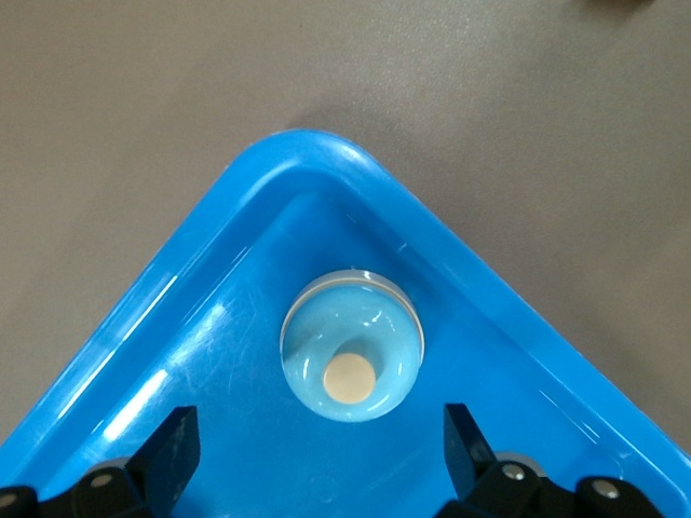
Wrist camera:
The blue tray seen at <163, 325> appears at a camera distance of 179 millimeters.
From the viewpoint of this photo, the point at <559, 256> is 188 millimeters away.
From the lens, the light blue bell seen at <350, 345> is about 160 millimeters away.
